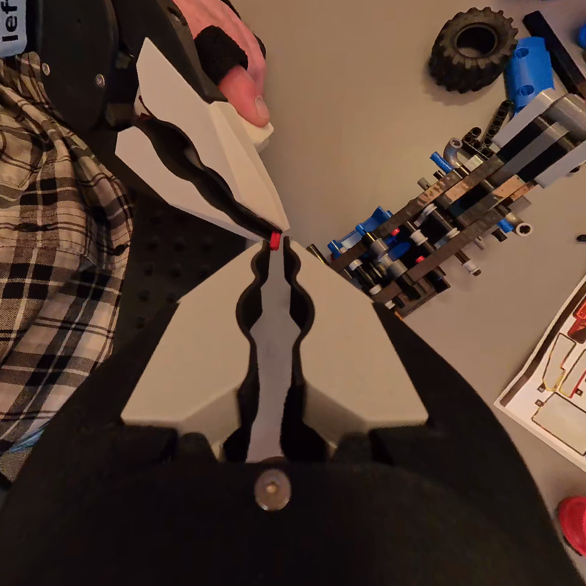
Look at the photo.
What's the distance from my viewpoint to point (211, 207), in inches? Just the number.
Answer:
6.0
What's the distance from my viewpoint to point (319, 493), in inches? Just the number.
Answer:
2.0
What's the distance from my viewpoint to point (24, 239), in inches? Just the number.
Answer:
8.0
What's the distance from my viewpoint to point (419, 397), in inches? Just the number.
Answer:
2.8
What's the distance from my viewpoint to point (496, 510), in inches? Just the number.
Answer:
2.2
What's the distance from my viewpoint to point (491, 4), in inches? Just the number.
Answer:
9.9
